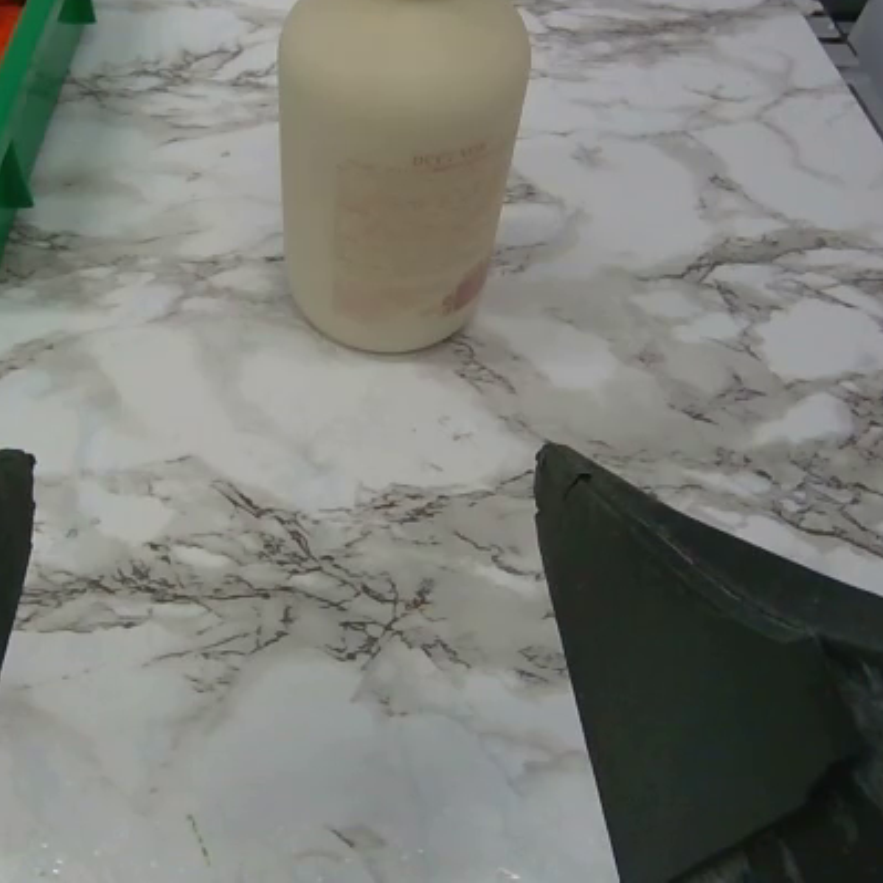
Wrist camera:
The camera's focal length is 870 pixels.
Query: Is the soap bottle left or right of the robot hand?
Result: right
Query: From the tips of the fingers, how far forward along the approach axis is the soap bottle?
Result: ~0.137 m
